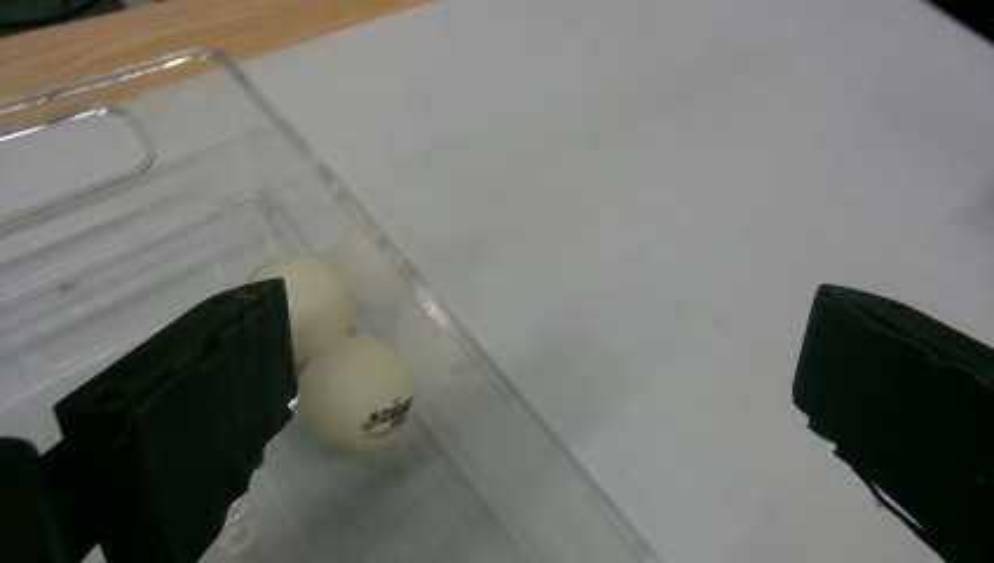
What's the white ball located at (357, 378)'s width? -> Around 36 mm across.
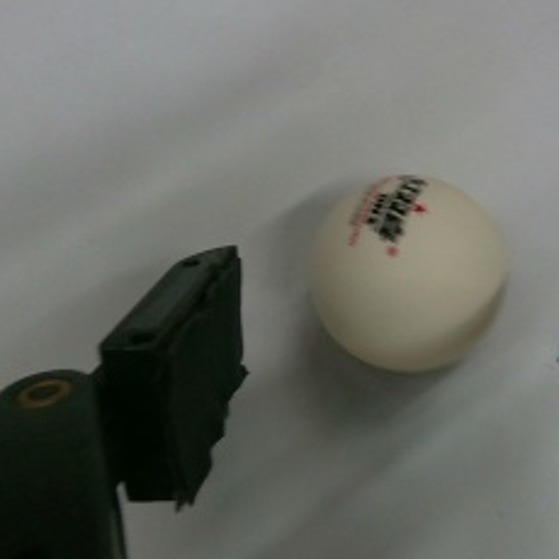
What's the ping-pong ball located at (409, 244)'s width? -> Around 36 mm across.
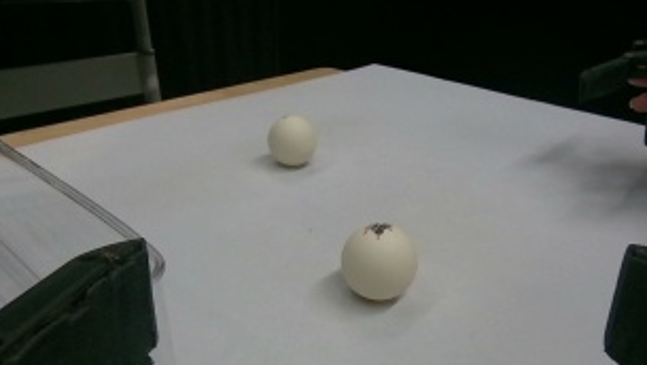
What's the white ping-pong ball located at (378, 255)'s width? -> Around 38 mm across.
